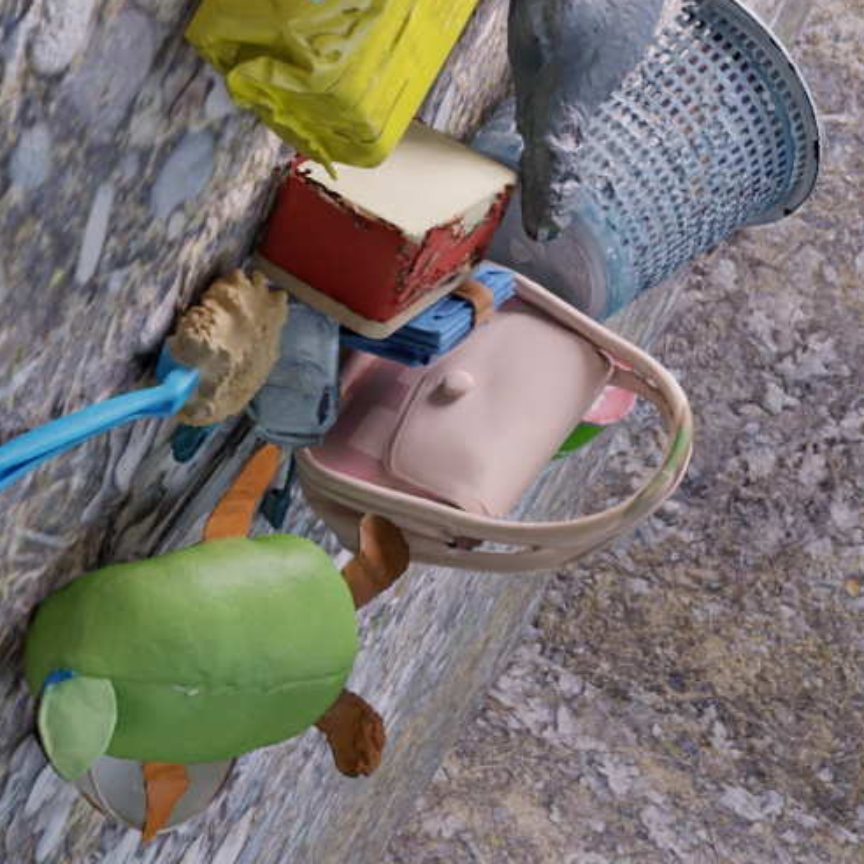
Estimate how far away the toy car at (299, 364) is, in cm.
88.6
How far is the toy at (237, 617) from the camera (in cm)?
85.5
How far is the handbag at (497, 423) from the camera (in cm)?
96.7
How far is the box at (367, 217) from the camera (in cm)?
87.8
